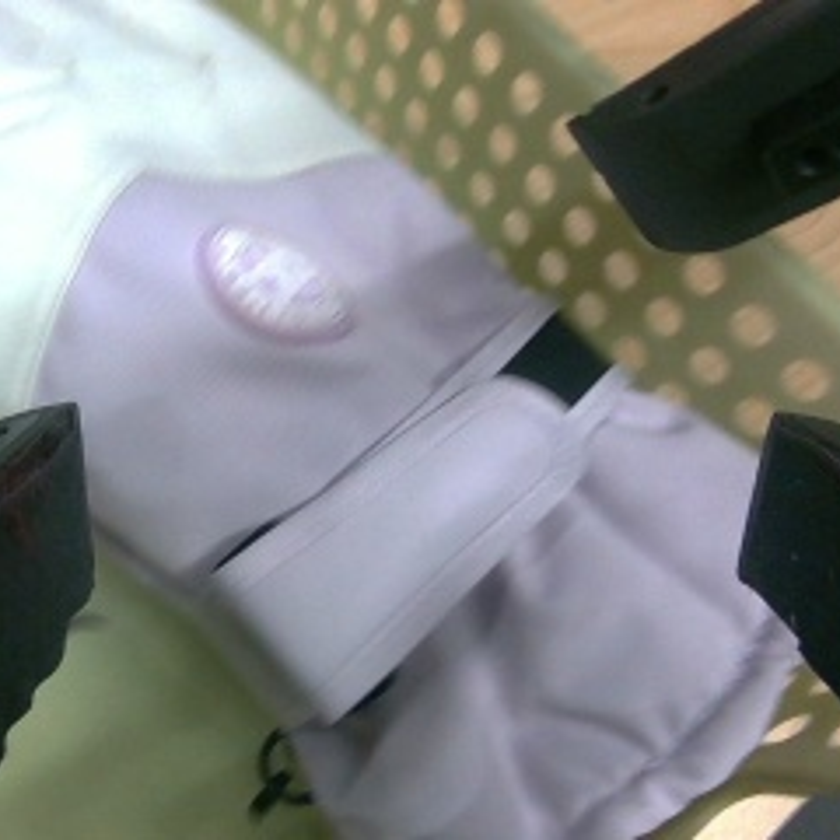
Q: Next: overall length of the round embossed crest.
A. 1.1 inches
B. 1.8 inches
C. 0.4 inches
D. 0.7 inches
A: A.
